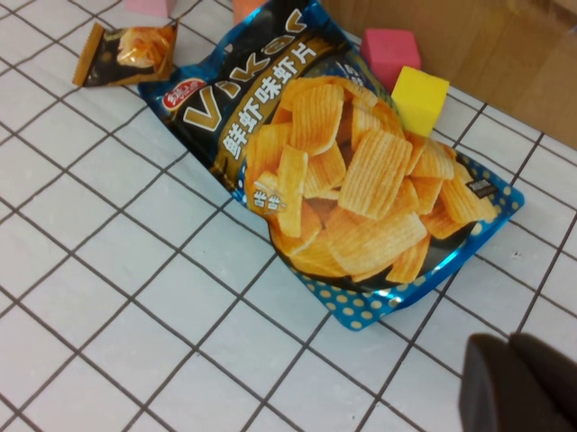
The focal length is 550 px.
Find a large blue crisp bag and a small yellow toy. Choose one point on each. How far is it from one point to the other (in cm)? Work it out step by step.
Large blue crisp bag: pixel (375, 211), depth ≈ 30.7 cm
Small yellow toy: pixel (419, 94), depth ≈ 37.1 cm
Difference across the image ≈ 9.0 cm
Depth difference = 37.1 - 30.7 = 6.4 cm
Distance = √(difference across the image² + depth difference²) = √(9.0² + 6.4²) = 11.0 cm
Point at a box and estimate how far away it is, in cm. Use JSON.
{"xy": [508, 51], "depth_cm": 37.7}
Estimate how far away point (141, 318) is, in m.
0.306
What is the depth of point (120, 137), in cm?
37.0
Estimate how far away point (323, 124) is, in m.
0.325
